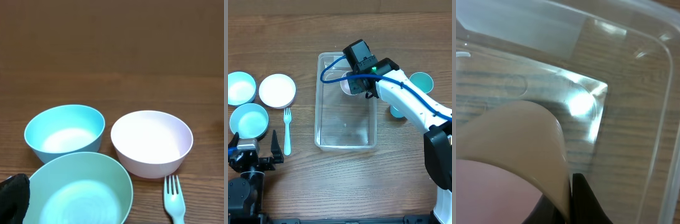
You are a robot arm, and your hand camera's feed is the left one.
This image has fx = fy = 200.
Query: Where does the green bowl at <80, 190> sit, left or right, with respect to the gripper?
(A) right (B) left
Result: B
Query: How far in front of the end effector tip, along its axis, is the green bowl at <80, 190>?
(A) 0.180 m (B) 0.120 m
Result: B
